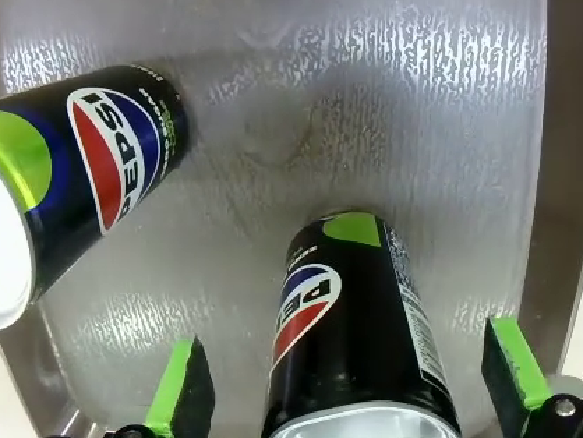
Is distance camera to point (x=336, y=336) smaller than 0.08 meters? No.
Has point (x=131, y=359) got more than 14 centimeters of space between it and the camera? Yes.
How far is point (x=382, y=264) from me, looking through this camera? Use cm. 16.7 centimeters.
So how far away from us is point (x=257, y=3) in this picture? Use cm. 18.6 centimeters.
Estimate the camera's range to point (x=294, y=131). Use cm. 20.5 centimeters.
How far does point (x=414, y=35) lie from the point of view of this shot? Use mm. 185 millimeters.
